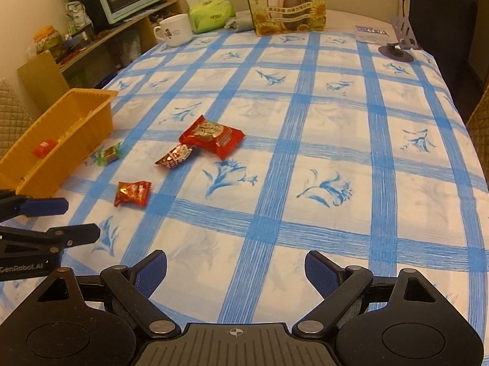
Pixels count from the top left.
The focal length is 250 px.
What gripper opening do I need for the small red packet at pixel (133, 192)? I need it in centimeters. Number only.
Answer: 2.6
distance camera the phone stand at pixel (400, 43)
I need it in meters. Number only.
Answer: 0.373
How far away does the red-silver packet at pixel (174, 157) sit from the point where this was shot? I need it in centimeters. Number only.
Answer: 30.1
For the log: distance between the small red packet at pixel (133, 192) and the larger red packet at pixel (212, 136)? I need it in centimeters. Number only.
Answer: 11.5
